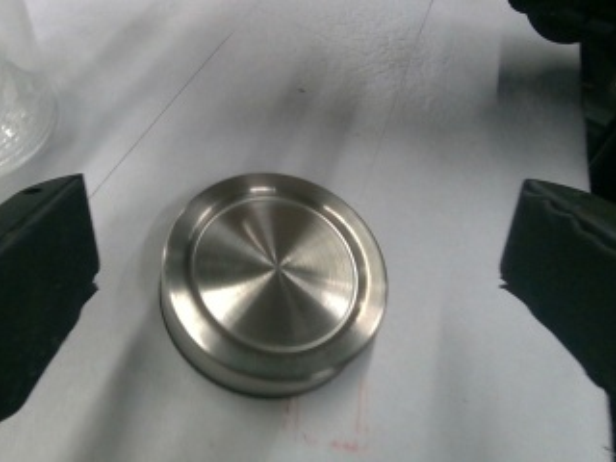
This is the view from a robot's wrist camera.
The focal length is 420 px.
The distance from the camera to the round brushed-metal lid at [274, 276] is 13 centimeters.
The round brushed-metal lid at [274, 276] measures 7 centimeters across.
